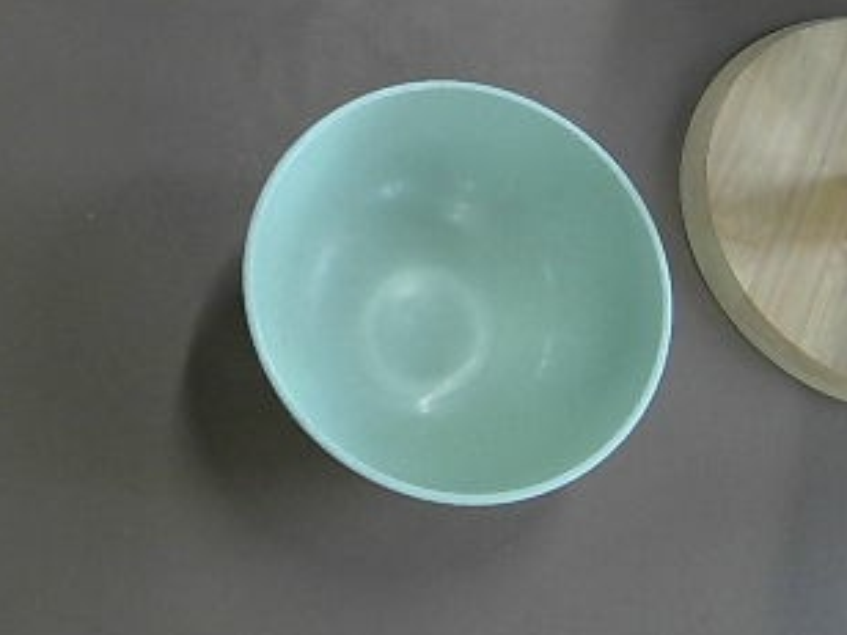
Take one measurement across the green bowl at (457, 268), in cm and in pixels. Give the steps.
Physical size ≈ 13.3 cm
Edges: (301, 138), (612, 449)
Apparent size = √((612 - 301)² + (449 - 138)²) = 440 px
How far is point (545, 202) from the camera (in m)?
0.424
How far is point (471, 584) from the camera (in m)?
0.421
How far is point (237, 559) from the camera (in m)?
0.416
